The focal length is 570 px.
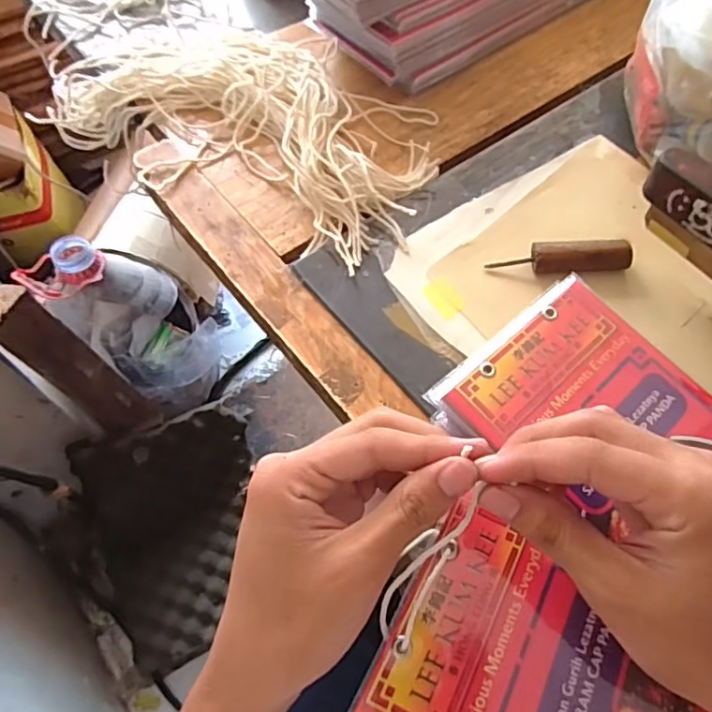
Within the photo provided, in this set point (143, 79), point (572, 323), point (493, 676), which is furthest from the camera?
point (143, 79)

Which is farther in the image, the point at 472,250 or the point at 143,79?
the point at 143,79

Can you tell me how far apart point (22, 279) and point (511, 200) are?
2.745 ft

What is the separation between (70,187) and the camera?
1418 millimetres

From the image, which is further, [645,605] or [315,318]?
[315,318]

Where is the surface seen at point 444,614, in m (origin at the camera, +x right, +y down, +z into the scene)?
(0.040, 0.110, 0.242)

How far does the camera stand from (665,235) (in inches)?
13.98

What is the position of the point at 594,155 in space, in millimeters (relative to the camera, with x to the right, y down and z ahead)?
(189, -159, 427)

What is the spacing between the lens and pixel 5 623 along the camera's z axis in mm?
913

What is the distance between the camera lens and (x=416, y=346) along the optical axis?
35.7 centimetres

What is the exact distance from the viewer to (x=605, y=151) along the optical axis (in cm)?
42.7

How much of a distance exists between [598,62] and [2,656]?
102.1cm

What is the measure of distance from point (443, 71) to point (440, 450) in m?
0.386

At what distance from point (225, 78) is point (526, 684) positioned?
45.7 cm

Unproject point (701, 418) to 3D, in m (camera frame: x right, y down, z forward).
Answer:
(0.178, 0.032, 0.271)

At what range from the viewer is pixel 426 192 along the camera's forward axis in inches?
16.57

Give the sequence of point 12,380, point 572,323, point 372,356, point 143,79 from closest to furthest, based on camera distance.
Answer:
1. point 572,323
2. point 372,356
3. point 143,79
4. point 12,380

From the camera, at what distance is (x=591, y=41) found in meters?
0.513

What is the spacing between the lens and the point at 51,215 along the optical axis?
1.354 m

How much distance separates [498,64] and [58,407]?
33.77 inches

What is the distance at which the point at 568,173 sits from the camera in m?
0.420

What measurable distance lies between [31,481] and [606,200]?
0.911 metres

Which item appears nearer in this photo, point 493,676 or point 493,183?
point 493,676
